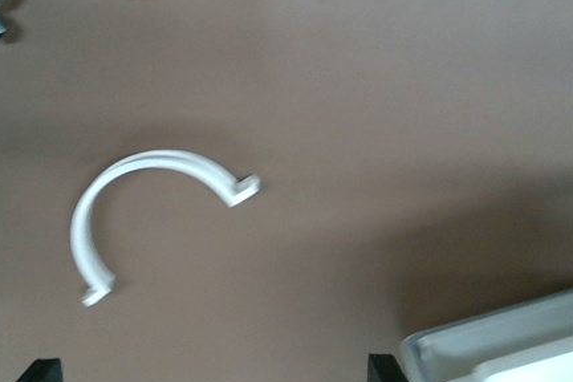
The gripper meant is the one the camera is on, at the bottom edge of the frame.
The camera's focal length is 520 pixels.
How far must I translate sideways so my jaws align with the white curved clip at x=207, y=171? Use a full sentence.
The left/right gap between the gripper fingers and the white curved clip at x=207, y=171 measures 0.028 meters to the left.

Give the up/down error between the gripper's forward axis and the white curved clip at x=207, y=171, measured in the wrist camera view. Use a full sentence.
From the hand camera's perspective, the white curved clip at x=207, y=171 is offset from the gripper centerline by 0.036 meters up.

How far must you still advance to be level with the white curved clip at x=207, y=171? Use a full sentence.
To be level with the white curved clip at x=207, y=171, the gripper must still advance 0.296 meters.

